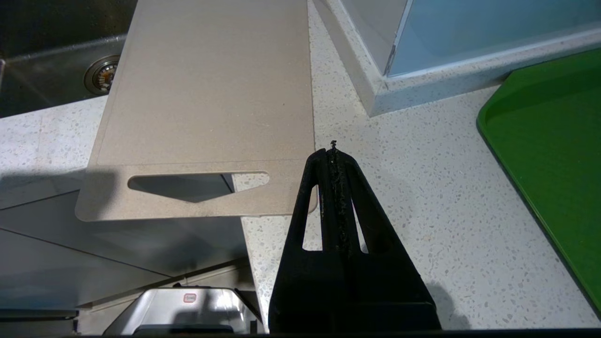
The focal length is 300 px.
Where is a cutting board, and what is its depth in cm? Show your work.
Position in the image: (206, 93)
Edges: (104, 110), (312, 110)
Size in pixels = 312 - 104 = 208 px
Physical size ≈ 26.4 cm
Distance = focal length * physical size / size in pixels = 300 * 26.4 / 208 = 38.1 cm
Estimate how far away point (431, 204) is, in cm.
32.6
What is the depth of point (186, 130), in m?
0.365
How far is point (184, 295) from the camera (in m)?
0.880
